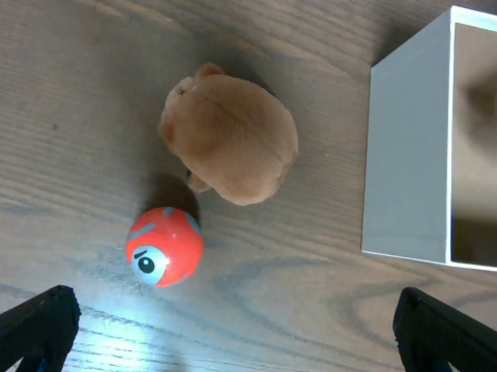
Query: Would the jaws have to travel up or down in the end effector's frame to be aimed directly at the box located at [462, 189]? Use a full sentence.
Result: For pointing at the box located at [462, 189], the required vertical shift in the gripper's own frame is down.
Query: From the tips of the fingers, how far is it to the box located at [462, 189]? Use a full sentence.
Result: Right now, the box located at [462, 189] is 345 millimeters from the gripper tips.
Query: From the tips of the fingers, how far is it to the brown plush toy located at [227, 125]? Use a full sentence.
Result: Right now, the brown plush toy located at [227, 125] is 151 millimeters from the gripper tips.
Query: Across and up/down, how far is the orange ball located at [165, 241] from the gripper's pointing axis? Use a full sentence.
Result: The in-plane displacement from the gripper axis to the orange ball located at [165, 241] amounts to 45 millimeters left and 63 millimeters down.
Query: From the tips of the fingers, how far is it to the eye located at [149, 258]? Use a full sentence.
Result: Right now, the eye located at [149, 258] is 146 millimeters from the gripper tips.
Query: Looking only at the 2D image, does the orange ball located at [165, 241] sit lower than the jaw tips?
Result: No.
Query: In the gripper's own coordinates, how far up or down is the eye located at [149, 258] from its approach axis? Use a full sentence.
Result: The TCP, moving up or down in gripper coordinates to center on the eye located at [149, 258], needs to go 73 millimeters down.
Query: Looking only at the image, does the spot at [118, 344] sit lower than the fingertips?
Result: Yes.
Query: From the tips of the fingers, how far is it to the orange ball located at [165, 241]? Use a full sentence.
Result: Right now, the orange ball located at [165, 241] is 143 millimeters from the gripper tips.
